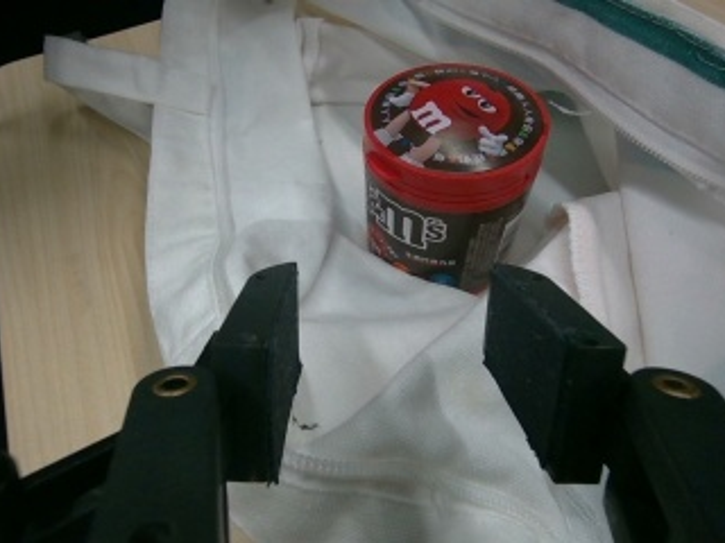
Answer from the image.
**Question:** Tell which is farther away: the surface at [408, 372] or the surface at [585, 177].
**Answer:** The surface at [585, 177].

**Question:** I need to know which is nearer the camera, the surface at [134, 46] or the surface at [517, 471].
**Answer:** the surface at [517, 471]

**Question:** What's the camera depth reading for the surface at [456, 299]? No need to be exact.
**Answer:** I'd say 18 cm.

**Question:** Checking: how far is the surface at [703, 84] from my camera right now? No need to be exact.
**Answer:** 14 cm from the camera.

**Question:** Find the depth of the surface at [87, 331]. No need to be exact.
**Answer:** 21 cm, roughly.

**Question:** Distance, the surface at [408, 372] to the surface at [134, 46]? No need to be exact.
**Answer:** It comes to 35 cm.

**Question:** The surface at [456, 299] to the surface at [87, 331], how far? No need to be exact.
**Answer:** Best guess: 16 cm.

